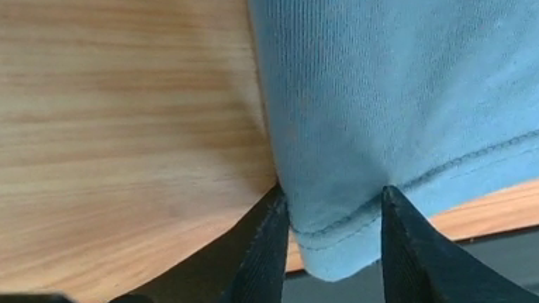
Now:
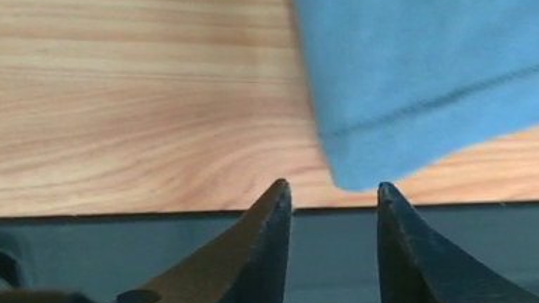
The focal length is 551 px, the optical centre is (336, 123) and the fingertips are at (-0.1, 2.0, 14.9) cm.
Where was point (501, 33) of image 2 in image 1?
[484, 113]
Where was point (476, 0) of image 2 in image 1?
[463, 87]
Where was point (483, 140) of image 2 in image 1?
[453, 206]
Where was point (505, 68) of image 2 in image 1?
[484, 143]
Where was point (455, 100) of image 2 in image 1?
[430, 179]
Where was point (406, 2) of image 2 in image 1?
[392, 97]
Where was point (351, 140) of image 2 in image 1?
[328, 237]
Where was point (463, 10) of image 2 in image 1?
[450, 97]
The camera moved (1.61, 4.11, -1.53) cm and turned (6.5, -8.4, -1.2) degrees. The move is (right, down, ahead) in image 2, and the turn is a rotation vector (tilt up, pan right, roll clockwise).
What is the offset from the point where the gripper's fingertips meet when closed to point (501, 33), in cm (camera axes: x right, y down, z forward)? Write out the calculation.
Match in image 1: (484, 113)
Lens distortion: small
With the camera's turn undone = (484, 113) rotated by (-6.5, 8.4, 1.2) degrees = (575, 181)
Parallax in y = 181 − 33 = 148 px
Pixels from centre = 181 − 123 = 58 px
Depth = (focal length × move down − pixels from centre × move ahead) ÷ parallax = (551 × 4.11 − 58 × (-1.53)) ÷ 148 = (2264.61 − (-88.74)) ÷ 148 = 2353.35 ÷ 148 = 15.9 cm
Right of the camera = (x − centre x) × depth ÷ focal length = (501 − 336) × 15.9 ÷ 551 = 4.8 cm
Down from the camera = (y − centre y) × depth ÷ focal length = (33 − 123) × 15.9 ÷ 551 = -2.6 cm
Offset = (right, down, depth) − fingertips = (4.8, -2.6, 15.9) − (-0.1, 2.0, 14.9) = (4.9, -4.6, 1.0) cm
Between the fingers? no
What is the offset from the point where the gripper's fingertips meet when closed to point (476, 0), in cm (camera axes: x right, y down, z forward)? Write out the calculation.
Match in image 1: (463, 87)
Lens distortion: small
With the camera's turn undone = (463, 87) rotated by (-6.5, 8.4, 1.2) degrees = (552, 153)
Parallax in y = 153 − 0 = 153 px
Pixels from centre = 153 − 123 = 30 px
Depth = (focal length × move down − pixels from centre × move ahead) ÷ parallax = (551 × 4.11 − 30 × (-1.53)) ÷ 153 = (2264.61 − (-45.9)) ÷ 153 = 2310.51 ÷ 153 = 15.1 cm
Right of the camera = (x − centre x) × depth ÷ focal length = (476 − 336) × 15.1 ÷ 551 = 3.8 cm
Down from the camera = (y − centre y) × depth ÷ focal length = (0 − 123) × 15.1 ÷ 551 = -3.4 cm
Offset = (right, down, depth) − fingertips = (3.8, -3.4, 15.1) − (-0.1, 2.0, 14.9) = (3.9, -5.4, 0.2) cm
Between the fingers? no
